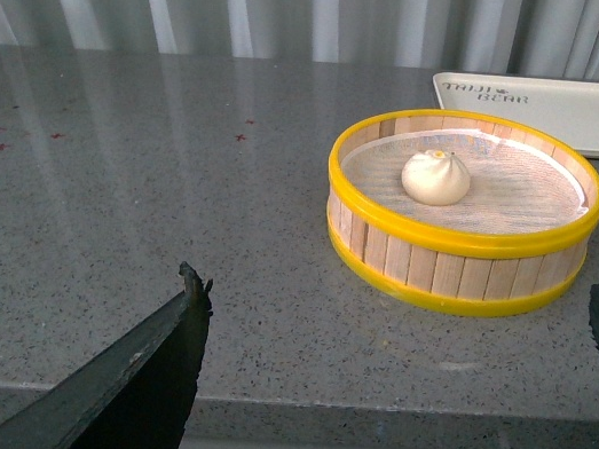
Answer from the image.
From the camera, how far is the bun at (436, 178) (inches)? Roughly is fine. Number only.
14
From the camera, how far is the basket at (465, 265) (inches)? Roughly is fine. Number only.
12
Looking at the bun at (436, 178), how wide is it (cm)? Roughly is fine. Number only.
6
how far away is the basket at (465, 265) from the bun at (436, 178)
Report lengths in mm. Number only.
96
